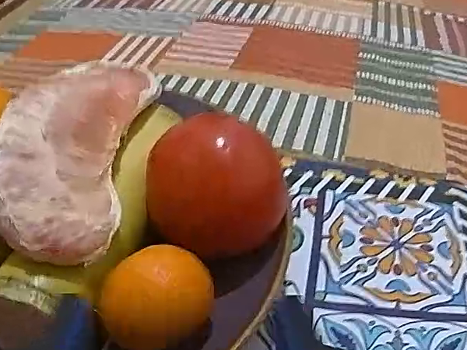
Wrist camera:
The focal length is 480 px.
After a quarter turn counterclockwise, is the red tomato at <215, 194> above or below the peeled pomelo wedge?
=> above
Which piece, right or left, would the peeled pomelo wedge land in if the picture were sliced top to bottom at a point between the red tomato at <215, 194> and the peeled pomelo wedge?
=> left
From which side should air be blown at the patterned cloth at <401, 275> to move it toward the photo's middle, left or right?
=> right
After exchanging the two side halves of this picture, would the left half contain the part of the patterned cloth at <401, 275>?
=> yes
